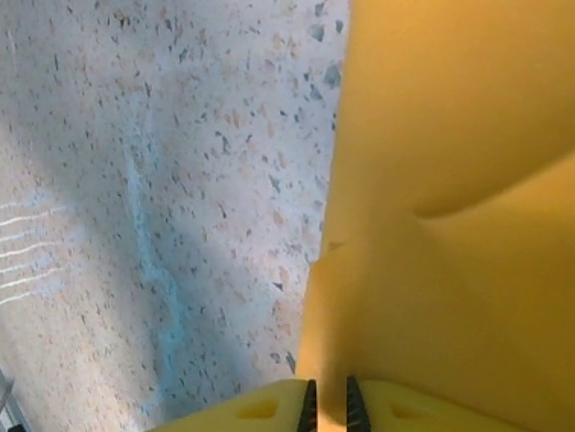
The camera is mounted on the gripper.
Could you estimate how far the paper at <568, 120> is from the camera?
It's roughly 58 mm from the lens.

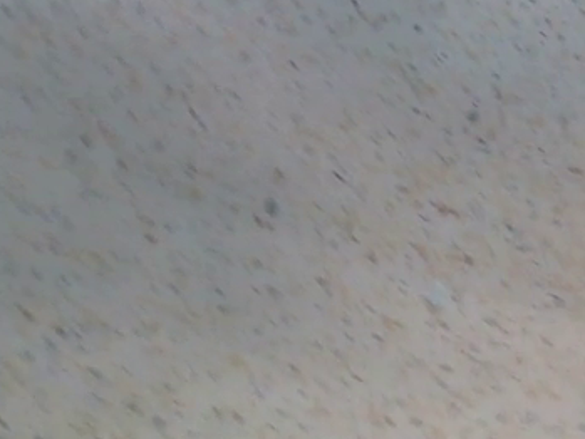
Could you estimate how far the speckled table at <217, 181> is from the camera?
It's roughly 217 mm from the lens.

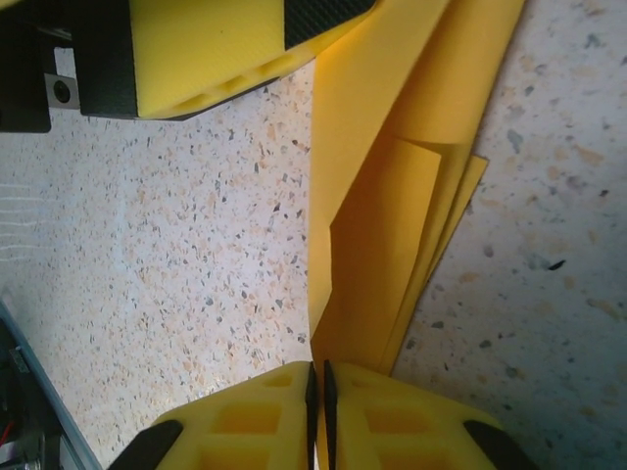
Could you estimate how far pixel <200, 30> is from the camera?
It's roughly 85 mm from the lens.

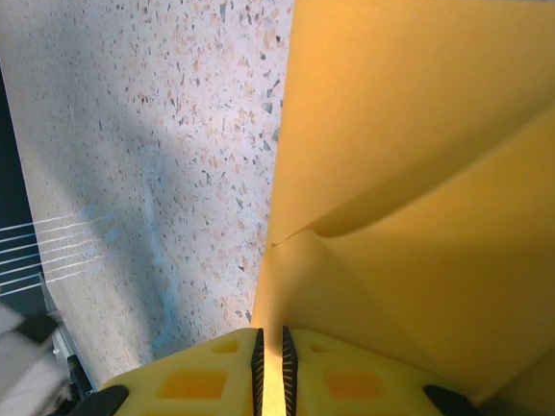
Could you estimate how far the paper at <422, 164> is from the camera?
It's roughly 61 mm from the lens.

